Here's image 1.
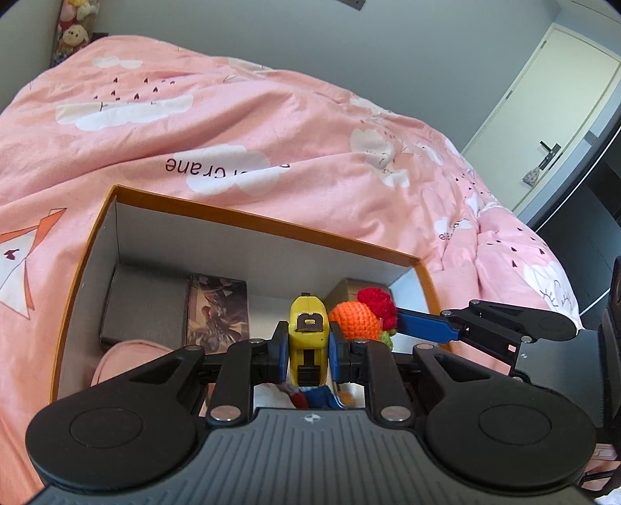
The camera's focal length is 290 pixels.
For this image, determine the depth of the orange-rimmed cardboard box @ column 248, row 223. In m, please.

Approximately 0.22 m.

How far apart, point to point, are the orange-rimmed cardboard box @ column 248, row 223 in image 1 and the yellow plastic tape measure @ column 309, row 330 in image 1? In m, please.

Approximately 0.12 m.

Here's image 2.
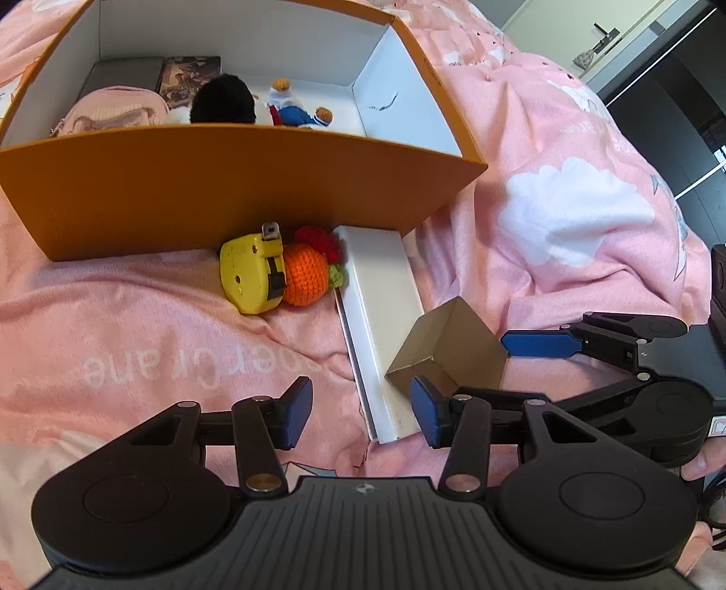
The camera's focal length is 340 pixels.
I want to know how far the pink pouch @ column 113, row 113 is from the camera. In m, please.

Approximately 0.14 m.

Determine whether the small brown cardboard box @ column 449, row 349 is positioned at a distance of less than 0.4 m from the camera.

Yes.

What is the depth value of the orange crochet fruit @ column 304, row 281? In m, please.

Approximately 0.21 m.

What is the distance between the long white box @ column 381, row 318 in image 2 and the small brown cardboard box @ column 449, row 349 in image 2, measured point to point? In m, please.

Approximately 0.06 m.

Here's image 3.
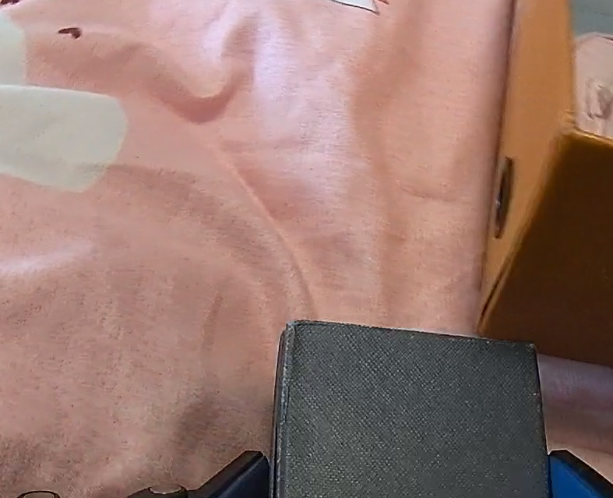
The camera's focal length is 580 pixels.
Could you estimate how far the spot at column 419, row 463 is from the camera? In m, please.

Approximately 0.13 m.

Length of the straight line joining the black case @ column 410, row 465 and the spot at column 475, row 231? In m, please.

Approximately 0.11 m.

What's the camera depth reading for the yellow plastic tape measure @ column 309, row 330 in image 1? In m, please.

Approximately 0.13 m.

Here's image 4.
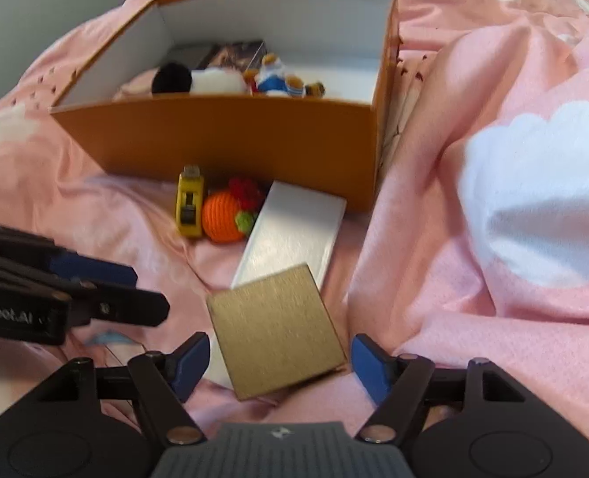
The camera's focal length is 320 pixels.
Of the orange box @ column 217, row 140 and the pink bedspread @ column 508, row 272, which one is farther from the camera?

The orange box.

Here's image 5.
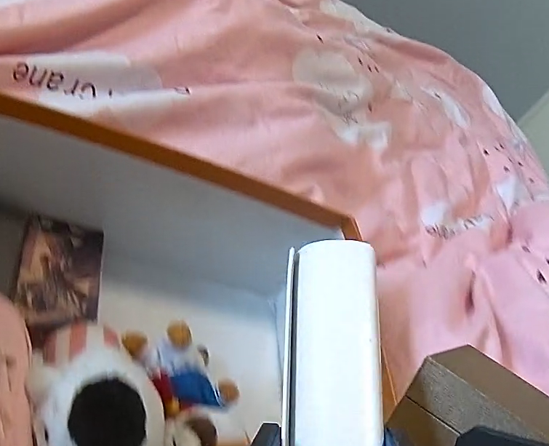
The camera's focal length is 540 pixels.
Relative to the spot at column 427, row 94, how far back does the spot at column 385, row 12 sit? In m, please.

Approximately 0.97 m.

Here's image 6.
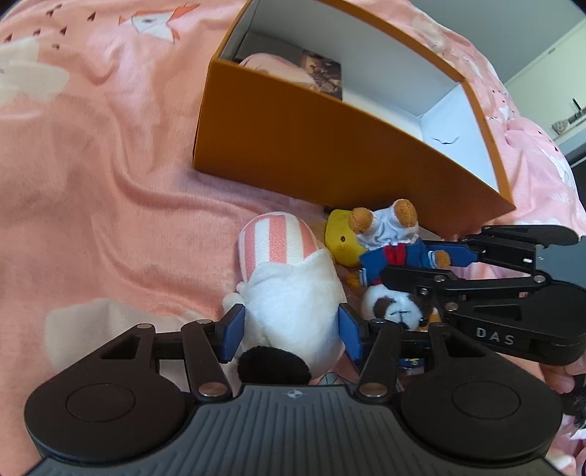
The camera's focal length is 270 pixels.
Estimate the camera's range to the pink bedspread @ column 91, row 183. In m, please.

Approximately 0.14 m.

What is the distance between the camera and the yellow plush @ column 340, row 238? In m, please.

Approximately 0.24 m.

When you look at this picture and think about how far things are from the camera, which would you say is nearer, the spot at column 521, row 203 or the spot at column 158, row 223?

The spot at column 158, row 223.

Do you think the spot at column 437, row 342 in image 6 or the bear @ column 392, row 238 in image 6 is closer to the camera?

The spot at column 437, row 342 in image 6.

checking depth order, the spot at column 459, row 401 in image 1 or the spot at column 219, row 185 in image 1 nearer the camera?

The spot at column 459, row 401 in image 1.

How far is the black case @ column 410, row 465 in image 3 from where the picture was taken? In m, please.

Approximately 0.13 m.

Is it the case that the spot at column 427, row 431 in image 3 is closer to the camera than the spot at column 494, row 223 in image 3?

Yes.

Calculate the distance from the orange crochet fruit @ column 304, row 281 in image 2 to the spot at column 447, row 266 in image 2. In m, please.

Approximately 0.13 m.

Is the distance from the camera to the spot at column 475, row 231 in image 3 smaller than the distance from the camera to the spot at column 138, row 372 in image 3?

No.

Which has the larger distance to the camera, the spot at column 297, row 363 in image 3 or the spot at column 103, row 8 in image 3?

The spot at column 103, row 8 in image 3.

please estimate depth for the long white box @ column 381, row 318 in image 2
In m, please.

Approximately 0.23 m.

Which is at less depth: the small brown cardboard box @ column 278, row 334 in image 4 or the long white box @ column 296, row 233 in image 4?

The small brown cardboard box.

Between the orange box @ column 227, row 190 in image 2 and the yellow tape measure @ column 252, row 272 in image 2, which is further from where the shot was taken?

The yellow tape measure.

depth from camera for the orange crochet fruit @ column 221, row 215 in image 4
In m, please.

Approximately 0.25 m.

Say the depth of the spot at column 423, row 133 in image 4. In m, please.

Approximately 0.20 m.

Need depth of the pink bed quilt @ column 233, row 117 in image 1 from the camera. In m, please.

Approximately 0.38 m.

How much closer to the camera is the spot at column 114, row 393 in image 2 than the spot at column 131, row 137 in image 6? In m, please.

0.04 m.

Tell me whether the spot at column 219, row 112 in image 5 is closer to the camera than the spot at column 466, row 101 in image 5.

Yes.

